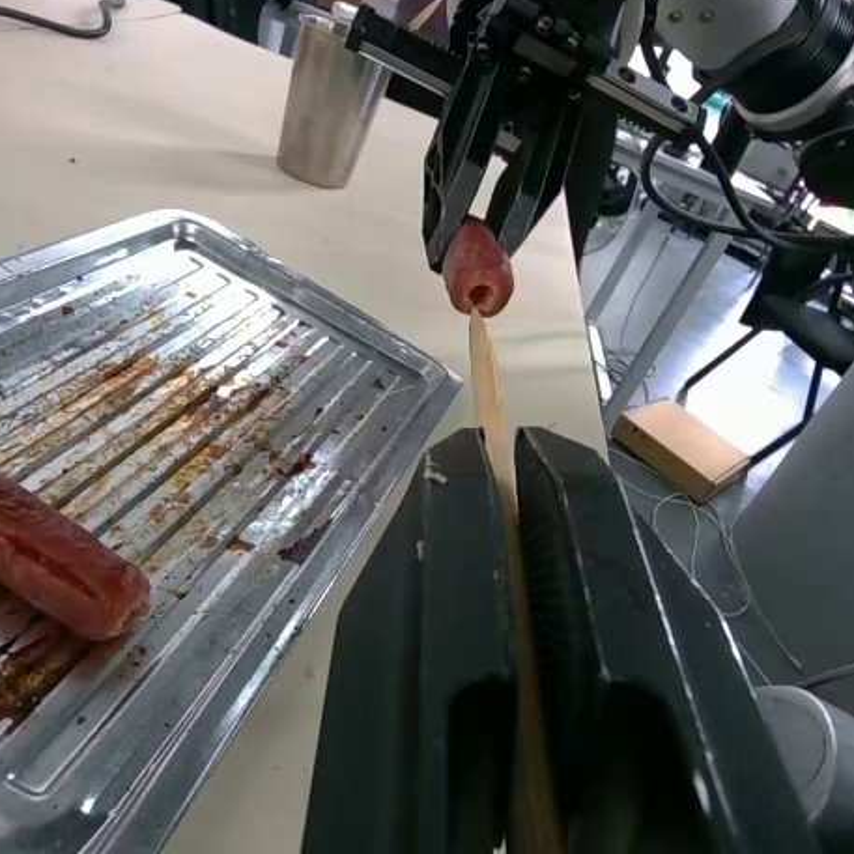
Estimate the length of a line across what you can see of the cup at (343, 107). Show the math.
True size ≈ 5.3 cm
Endpoints: (289, 95), (374, 114)
Apparent size = √((374 − 289)² + (114 − 95)²) = 87 px
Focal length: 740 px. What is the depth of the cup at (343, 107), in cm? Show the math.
Depth = focal length × true size ÷ apparent size = 740 × 5.3 ÷ 87 = 45.1 cm
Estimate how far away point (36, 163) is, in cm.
34.4
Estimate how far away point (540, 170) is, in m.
0.214
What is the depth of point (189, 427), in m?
0.229
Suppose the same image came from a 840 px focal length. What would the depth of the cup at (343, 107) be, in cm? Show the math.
Depth = focal length × true size ÷ apparent size = 840 × 5.3 ÷ 87 = 51.2 cm
